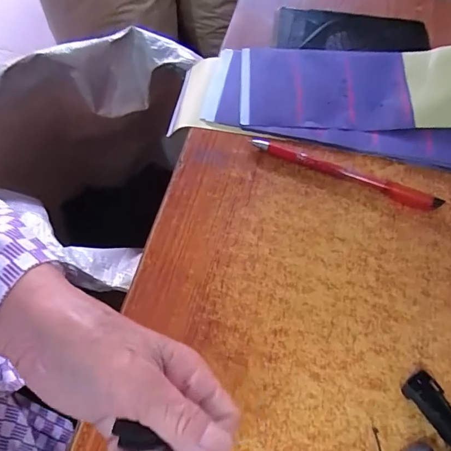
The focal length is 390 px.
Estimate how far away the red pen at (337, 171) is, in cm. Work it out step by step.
Edge pixels: (254, 139), (439, 207)
Real size across the line of sight ≈ 17.8 cm
Size in the image = sqrt((439 - 254)^2 + (207 - 139)^2) = 197 px
Distance = focal length * real size / size in the image = 390 * 17.8 / 197 = 35.2 cm
